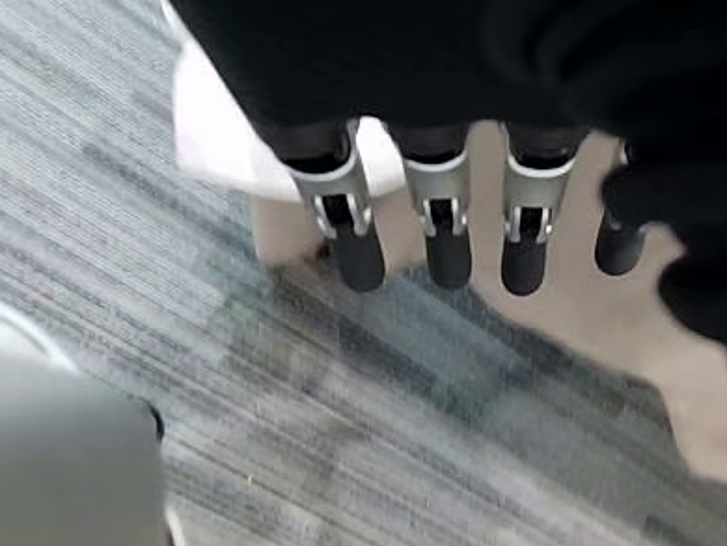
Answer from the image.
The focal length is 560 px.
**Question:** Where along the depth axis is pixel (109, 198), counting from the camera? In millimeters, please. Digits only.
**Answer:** 555

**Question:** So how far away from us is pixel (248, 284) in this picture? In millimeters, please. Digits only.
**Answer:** 562

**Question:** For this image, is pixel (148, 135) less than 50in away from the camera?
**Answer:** yes

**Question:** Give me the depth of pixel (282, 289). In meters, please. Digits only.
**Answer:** 0.565

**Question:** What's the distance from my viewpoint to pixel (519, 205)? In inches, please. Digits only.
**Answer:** 6.1

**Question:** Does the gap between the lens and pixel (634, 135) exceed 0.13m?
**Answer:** no

